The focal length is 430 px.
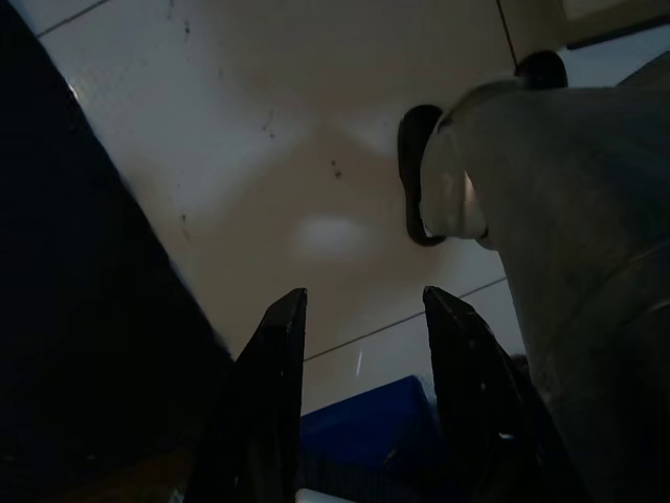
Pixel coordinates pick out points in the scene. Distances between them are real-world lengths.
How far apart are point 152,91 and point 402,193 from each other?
1.116ft

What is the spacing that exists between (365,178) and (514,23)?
250 mm

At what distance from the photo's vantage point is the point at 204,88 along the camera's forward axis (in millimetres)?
530

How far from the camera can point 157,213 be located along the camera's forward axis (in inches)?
22.54

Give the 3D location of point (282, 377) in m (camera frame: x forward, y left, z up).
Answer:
(0.079, 0.011, -0.023)

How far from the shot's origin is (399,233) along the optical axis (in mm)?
594

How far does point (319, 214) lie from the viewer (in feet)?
1.910

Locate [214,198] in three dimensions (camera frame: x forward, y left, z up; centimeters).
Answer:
(57.2, 16.6, 7.0)

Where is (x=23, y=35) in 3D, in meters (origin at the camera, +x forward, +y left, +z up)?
(0.499, 0.366, 0.251)

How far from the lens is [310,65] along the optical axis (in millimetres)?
525

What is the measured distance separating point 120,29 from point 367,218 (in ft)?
1.231

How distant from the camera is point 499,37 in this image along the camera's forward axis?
0.515 metres

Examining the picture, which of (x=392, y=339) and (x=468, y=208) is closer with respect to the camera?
(x=468, y=208)

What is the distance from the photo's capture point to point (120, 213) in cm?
56.9

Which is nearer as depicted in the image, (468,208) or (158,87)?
(468,208)

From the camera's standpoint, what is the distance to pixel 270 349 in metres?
0.083

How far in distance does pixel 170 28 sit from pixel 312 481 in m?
0.631

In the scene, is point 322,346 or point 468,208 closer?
point 468,208

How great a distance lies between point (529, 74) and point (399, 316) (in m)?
0.359

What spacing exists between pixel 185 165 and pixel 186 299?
0.618 feet

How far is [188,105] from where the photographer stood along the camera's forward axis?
53.5 centimetres
